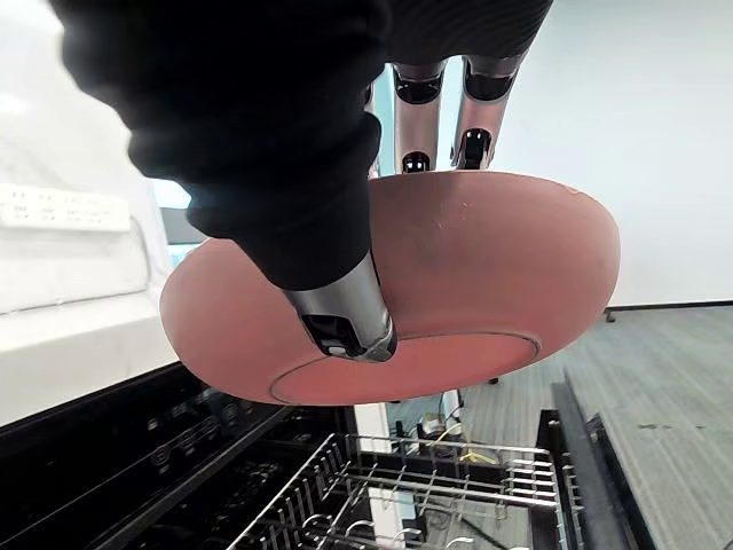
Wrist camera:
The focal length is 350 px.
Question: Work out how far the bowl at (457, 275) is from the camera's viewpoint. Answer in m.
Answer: 0.101

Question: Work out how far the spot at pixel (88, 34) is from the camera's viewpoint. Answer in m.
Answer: 0.038

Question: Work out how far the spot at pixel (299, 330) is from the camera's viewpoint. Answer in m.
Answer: 0.114

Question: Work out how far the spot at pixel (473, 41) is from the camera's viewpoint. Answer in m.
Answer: 0.076

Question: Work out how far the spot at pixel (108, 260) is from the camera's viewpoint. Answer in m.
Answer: 0.601

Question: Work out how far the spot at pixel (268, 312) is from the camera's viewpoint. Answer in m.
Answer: 0.112

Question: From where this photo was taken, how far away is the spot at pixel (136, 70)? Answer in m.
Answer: 0.040

